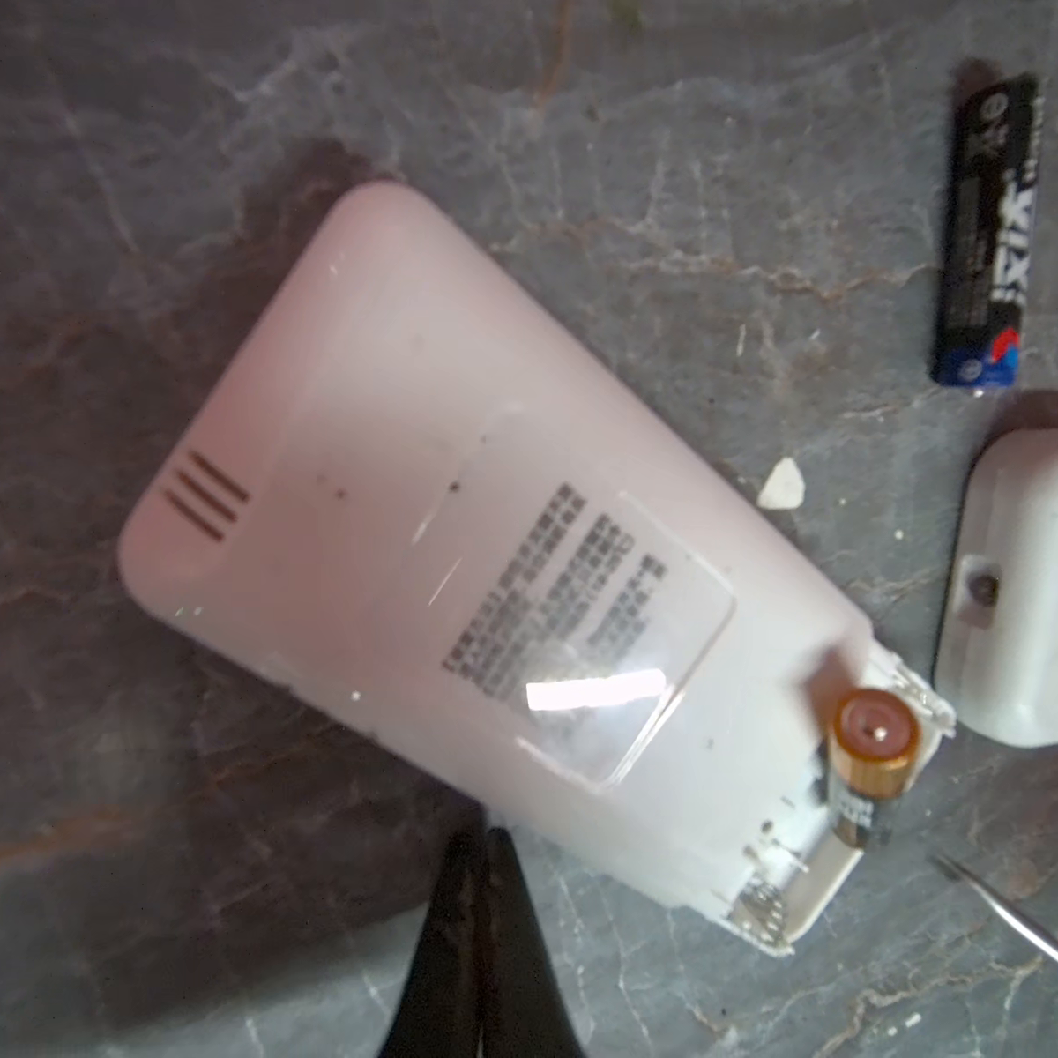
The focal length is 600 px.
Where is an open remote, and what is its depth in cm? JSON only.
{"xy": [445, 586], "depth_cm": 7.2}
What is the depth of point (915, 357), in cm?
10.2
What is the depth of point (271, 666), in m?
0.070
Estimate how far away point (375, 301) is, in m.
0.065
